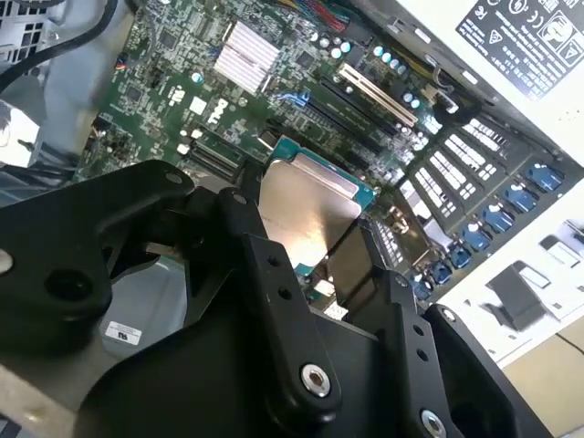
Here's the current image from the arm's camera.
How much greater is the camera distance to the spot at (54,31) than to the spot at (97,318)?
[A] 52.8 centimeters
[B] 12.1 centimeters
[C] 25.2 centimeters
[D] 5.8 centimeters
C
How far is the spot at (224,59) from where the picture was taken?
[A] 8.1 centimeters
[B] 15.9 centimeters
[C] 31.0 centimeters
C
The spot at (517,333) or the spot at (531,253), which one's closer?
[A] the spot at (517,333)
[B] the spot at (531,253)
B
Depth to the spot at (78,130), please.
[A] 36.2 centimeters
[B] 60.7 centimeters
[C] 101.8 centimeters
A
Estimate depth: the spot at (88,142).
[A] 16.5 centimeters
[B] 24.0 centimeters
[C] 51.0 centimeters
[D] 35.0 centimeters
D
